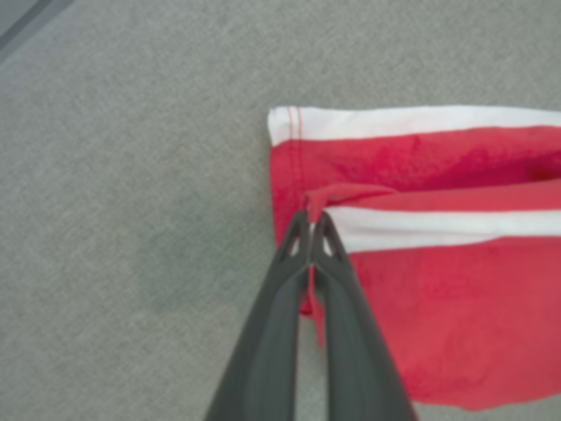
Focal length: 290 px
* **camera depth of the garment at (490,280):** 0.161 m
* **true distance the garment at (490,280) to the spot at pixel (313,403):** 0.130 m
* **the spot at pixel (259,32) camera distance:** 0.159 m
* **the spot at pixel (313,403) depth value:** 0.173 m
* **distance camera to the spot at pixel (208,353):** 0.168 m
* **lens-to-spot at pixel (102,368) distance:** 0.166 m
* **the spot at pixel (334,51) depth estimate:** 0.159 m
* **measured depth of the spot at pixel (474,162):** 0.154 m
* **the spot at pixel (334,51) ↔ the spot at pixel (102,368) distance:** 0.223 m
